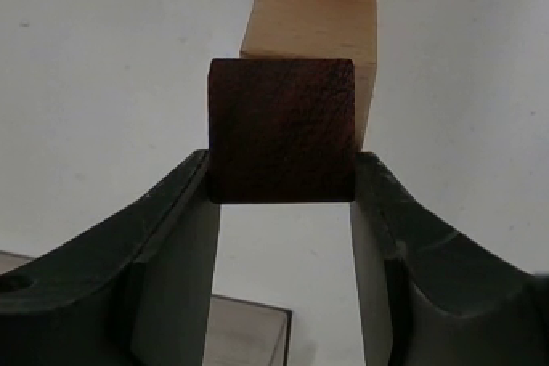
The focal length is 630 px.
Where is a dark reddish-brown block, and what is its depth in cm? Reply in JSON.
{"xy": [280, 114], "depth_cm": 12.4}
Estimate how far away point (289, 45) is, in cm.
13.6
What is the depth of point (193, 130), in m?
0.287
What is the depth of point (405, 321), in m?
0.069
